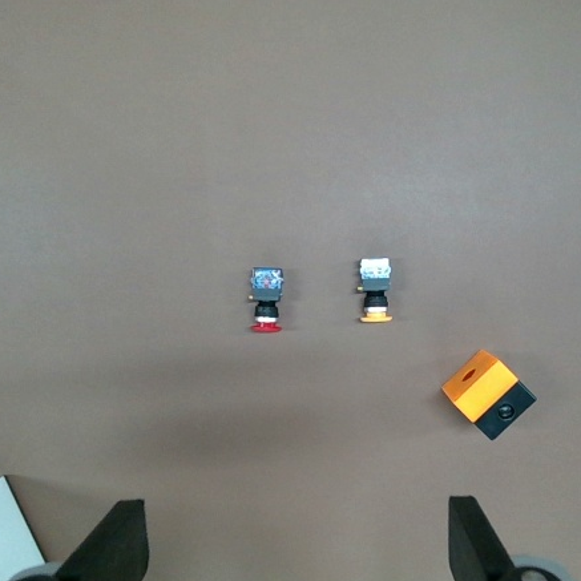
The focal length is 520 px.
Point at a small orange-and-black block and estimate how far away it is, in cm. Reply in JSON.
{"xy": [485, 391], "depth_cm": 58.1}
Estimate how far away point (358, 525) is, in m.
0.69
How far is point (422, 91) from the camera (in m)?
0.61
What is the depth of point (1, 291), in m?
0.65
